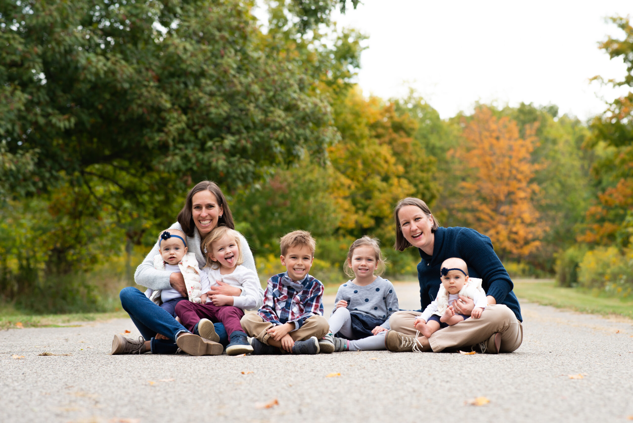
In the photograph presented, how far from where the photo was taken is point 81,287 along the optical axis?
12.5 metres

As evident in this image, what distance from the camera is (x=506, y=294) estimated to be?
197 inches

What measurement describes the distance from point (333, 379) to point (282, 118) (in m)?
8.71

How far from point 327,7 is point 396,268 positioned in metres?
24.8

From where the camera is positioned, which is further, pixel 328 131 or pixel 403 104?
pixel 403 104

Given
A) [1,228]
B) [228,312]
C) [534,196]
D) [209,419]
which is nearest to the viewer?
[209,419]

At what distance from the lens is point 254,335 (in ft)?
16.1

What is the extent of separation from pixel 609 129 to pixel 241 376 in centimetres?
2108

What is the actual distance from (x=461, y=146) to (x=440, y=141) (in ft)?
22.1

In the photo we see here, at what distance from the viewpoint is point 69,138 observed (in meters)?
11.6

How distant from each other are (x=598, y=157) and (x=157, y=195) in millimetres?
34179

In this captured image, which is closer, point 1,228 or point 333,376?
point 333,376

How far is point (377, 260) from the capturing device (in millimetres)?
5746

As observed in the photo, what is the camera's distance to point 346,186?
31.1 m

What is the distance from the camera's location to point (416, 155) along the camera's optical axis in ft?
127

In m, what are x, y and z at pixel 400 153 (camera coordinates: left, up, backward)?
(-5.38, 3.70, -37.12)

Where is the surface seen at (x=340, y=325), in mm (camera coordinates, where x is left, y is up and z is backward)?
(-229, -1083, -5488)

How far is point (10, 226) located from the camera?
40.7ft

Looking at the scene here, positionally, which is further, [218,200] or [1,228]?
[1,228]

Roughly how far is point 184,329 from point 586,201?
38309 mm

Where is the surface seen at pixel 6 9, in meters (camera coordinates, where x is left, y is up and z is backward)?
(5.03, 3.27, -9.38)

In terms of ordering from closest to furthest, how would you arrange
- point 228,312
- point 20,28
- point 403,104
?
1. point 228,312
2. point 20,28
3. point 403,104

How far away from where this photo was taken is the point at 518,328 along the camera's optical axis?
15.9ft
